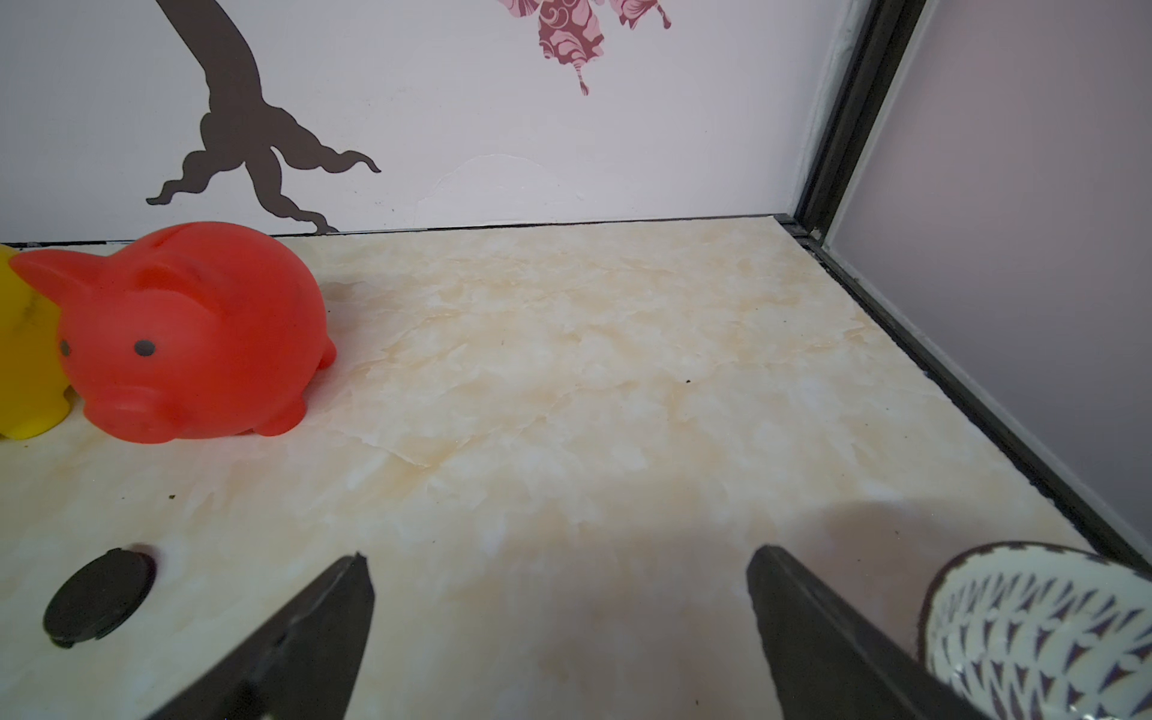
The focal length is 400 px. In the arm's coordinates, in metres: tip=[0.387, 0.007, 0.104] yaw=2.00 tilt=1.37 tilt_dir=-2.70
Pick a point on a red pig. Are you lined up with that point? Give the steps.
Red pig: pixel (187, 337)
Spot straight below the gripper: (569, 702)
Error right in the picture ~ -0.178 m
Error up in the picture ~ 0.104 m
Picture right, in the arm's axes = (cos(yaw), sin(yaw)) = (cos(2.00), sin(2.00)) = (-0.416, 0.909)
Picture up, in the arm's axes = (-sin(yaw), cos(yaw)) = (-0.909, -0.416)
Move = error right * picture right + error up * picture up = -0.178 * (-0.416, 0.909) + 0.104 * (-0.909, -0.416) = (-0.020, -0.205) m
Target = tip + move = (0.387, 0.007) + (-0.020, -0.205) = (0.367, -0.198) m
Distance to move = sqrt((-0.020)**2 + (-0.205)**2) = 0.206 m
Lined up (within 0.02 m)? 0.206 >= 0.02, so no
